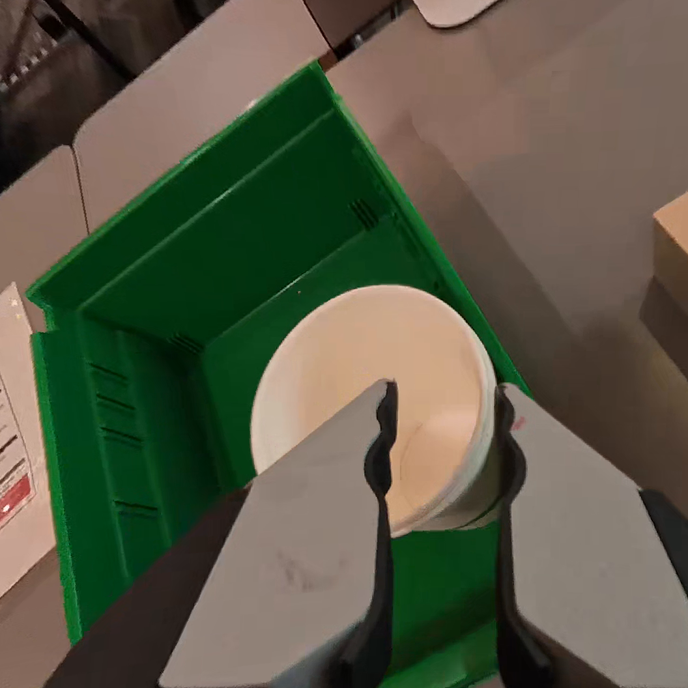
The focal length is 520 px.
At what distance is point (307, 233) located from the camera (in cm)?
37.1

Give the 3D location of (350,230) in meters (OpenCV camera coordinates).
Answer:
(0.010, -0.072, 0.378)

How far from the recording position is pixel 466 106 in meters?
0.383

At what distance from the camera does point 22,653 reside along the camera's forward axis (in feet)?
1.279

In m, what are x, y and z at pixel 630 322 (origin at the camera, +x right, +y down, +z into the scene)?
(0.153, -0.011, 0.259)

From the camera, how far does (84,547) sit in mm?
258

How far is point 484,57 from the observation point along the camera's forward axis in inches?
15.50

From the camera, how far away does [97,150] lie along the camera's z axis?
611 millimetres

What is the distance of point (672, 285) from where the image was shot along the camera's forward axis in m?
0.243

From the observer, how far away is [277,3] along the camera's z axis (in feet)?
1.817

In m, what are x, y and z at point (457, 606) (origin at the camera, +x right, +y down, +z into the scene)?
(0.058, 0.133, 0.242)

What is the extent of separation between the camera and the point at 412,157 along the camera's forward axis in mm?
390
